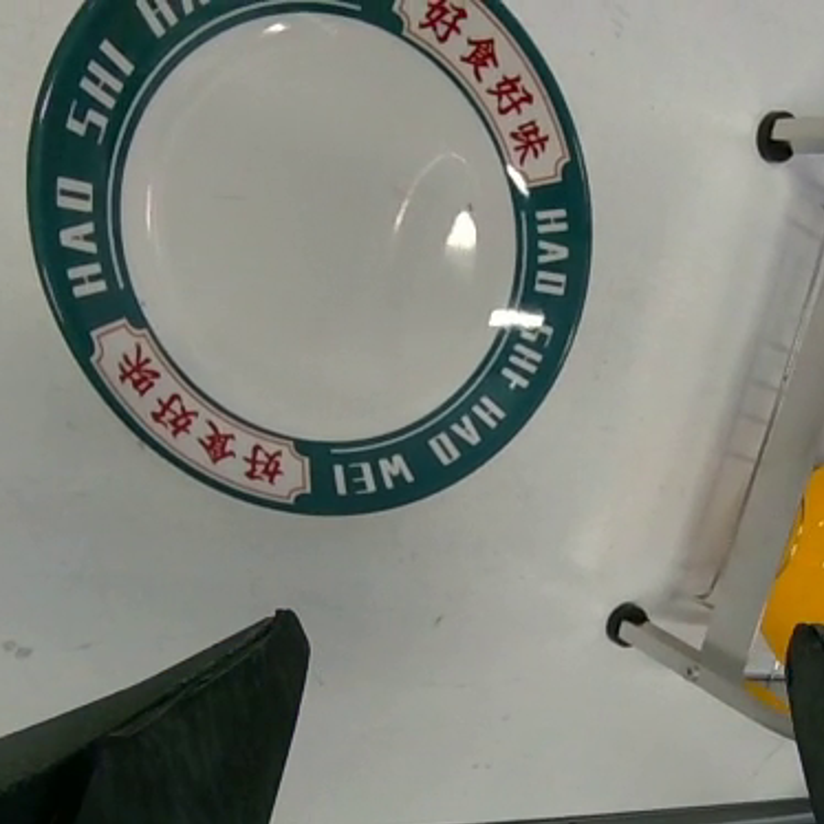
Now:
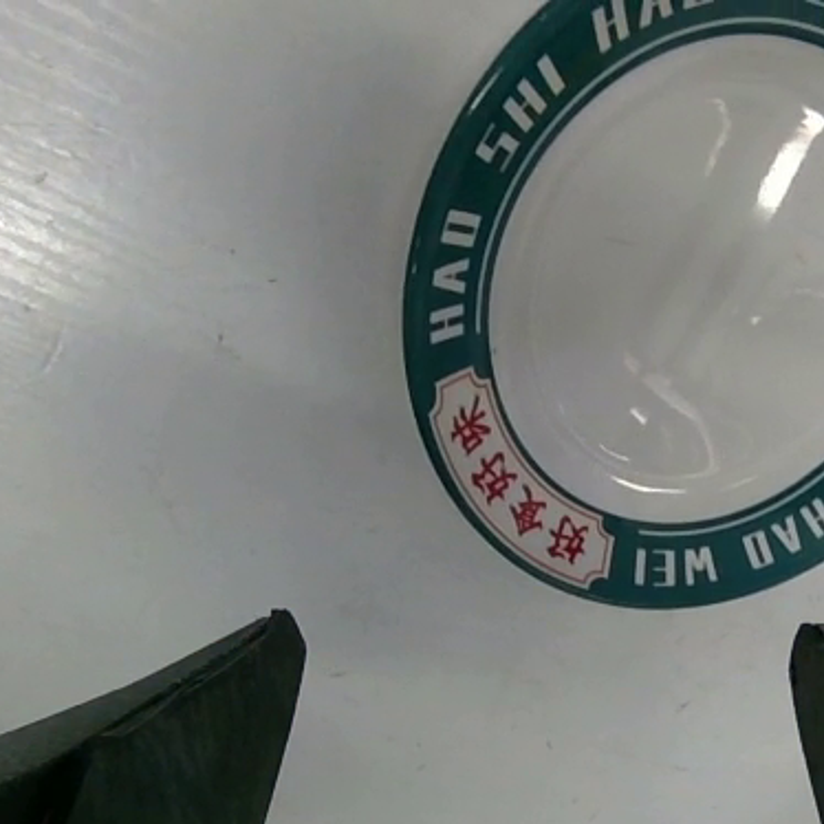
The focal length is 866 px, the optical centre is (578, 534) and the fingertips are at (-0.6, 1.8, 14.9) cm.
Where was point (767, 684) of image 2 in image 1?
[514, 583]
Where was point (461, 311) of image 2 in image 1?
[99, 269]
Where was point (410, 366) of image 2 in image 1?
[60, 318]
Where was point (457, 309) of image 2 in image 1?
[93, 267]
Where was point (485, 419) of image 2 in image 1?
[152, 365]
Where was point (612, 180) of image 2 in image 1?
[211, 144]
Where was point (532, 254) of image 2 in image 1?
[157, 217]
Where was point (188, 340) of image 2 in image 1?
out of view
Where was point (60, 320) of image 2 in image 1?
out of view
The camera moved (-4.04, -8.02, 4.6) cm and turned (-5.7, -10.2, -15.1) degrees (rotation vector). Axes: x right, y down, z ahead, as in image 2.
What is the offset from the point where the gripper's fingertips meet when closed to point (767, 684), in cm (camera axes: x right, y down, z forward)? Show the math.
In image 1: (514, 583)
Lens distortion: small
Without the rotation = (514, 583) rotated by (5.7, 10.2, 15.1) degrees = (668, 499)
Disparity in y = 499 - 684 = -185 px
Pixels from centre = 499 - 534 = -35 px
Depth = (focal length * move down - pixels from centre * move ahead) / disparity = (866 * (-8.02) - (-35) * 4.6) / (-185) = (-6945.32 - (-161)) / (-185) = -6784.32 / (-185) = 36.7 cm
Right of the camera = (x - centre x) * depth / focal length = (767 - 578) * 36.7 / 866 = 8.0 cm
Down from the camera = (y - centre y) * depth / focal length = (684 - 534) * 36.7 / 866 = 6.4 cm
From the fingertips = (right, down, depth) - fingertips = (8.0, 6.4, 36.7) - (-0.6, 1.8, 14.9) = (8.6, 4.6, 21.8) cm
Between the fingers? no
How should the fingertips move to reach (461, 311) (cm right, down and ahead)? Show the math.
In image 1: (99, 269)
Lens distortion: small
Without the rotation = (99, 269) rotated by (5.7, 10.2, 15.1) degrees = (359, 101)
Disparity in y = 101 - 311 = -210 px
Pixels from centre = 101 - 534 = -433 px
Depth = (focal length * move down - pixels from centre * move ahead) / disparity = (866 * (-8.02) - (-433) * 4.6) / (-210) = (-6945.32 - (-1991.8)) / (-210) = -4953.52 / (-210) = 23.6 cm
Right of the camera = (x - centre x) * depth / focal length = (461 - 578) * 23.6 / 866 = -3.2 cm
Down from the camera = (y - centre y) * depth / focal length = (311 - 534) * 23.6 / 866 = -6.1 cm
From the fingertips = (right, down, depth) - fingertips = (-3.2, -6.1, 23.6) - (-0.6, 1.8, 14.9) = (-2.6, -7.9, 8.7) cm
Between the fingers? no
